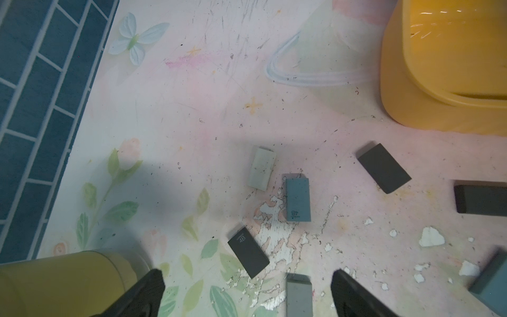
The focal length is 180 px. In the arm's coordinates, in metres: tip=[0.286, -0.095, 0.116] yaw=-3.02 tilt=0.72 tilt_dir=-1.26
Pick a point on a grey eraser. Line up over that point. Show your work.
Grey eraser: pixel (299, 294)
Spot straight below the gripper: (264, 238)
Gap right in the image ≈ 0.034 m
Gap up in the image ≈ -0.046 m
Image right, in the arm's axes = (cos(yaw), sin(yaw)) = (cos(-3.02), sin(-3.02)) = (-0.993, -0.121)
Image up, in the arm's axes = (-sin(yaw), cos(yaw)) = (0.121, -0.993)
Move = gap right × image right + gap up × image up = 0.034 × (-0.993, -0.121) + (-0.046) × (0.121, -0.993) = (-0.039, 0.042) m
Target = tip + move = (0.286, -0.095) + (-0.039, 0.042) = (0.247, -0.053) m
Distance to move = √((-0.039)² + 0.042²) = 0.057 m
Lined up to begin with (within 0.02 m)? 0.057 ≥ 0.02, so no
